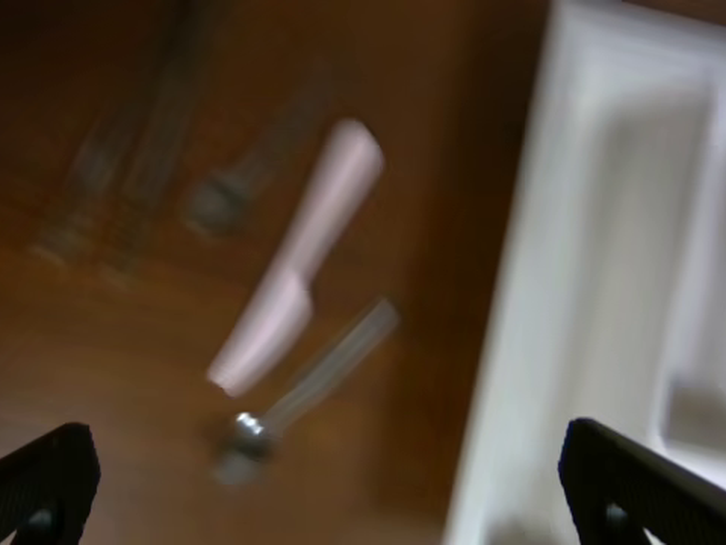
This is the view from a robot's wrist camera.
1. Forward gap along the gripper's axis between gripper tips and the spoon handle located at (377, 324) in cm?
~18.2 centimetres.
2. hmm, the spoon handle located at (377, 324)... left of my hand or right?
Right.
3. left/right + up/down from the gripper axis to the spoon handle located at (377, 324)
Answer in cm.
2.7 centimetres right / 8.6 centimetres down.
